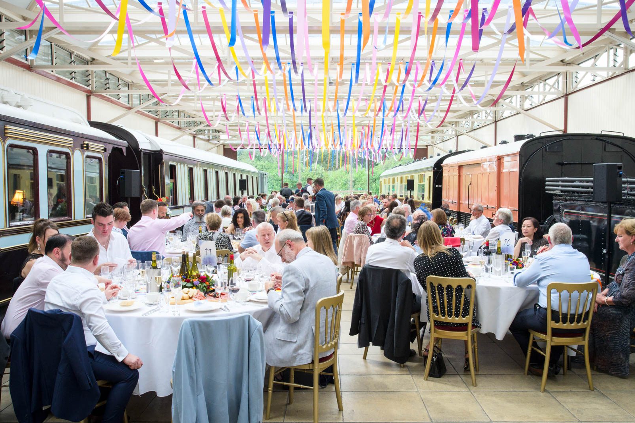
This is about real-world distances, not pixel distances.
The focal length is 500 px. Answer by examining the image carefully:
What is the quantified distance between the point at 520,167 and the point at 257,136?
9.98 meters

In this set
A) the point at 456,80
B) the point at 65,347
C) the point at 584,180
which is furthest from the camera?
the point at 456,80

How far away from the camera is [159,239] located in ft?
20.9

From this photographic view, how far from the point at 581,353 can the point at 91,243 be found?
4339 millimetres

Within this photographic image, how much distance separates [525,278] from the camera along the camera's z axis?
4.34 metres

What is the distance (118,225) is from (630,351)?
5726 mm

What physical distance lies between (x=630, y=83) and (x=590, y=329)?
1029 cm

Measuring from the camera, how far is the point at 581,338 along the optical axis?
4123 millimetres

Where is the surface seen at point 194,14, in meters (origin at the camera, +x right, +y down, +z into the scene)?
(-2.25, -3.60, 9.18)

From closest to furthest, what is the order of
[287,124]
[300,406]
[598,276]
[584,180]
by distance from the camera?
[300,406] < [598,276] < [584,180] < [287,124]

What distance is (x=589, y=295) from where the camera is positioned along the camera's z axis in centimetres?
411

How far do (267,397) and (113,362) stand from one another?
124 cm

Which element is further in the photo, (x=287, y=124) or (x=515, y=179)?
(x=287, y=124)

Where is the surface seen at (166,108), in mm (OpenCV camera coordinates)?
(-5179, -3542, 17181)

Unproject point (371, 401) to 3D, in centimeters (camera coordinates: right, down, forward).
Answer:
(42, 149, 385)

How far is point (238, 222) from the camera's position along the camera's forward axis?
748 centimetres

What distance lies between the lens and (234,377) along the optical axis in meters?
2.94

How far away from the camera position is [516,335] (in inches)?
179

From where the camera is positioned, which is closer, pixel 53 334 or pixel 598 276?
pixel 53 334

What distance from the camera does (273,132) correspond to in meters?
27.6

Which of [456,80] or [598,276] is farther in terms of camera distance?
[456,80]

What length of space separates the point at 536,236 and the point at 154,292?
19.0 ft

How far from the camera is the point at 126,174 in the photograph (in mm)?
9489
